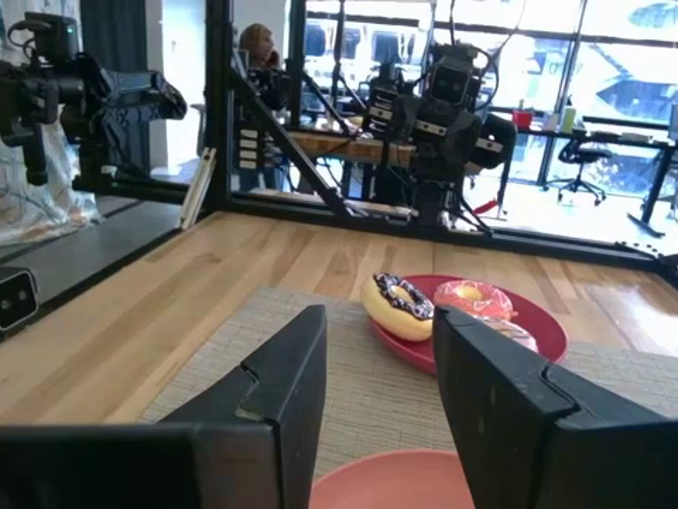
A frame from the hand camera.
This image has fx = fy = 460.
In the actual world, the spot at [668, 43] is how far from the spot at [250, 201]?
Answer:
About 155.6 in.
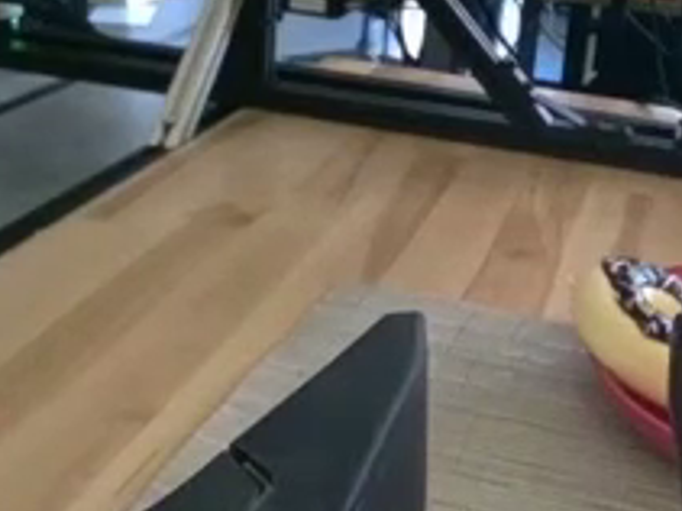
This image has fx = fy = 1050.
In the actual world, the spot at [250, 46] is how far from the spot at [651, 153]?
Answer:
About 12.1 in.
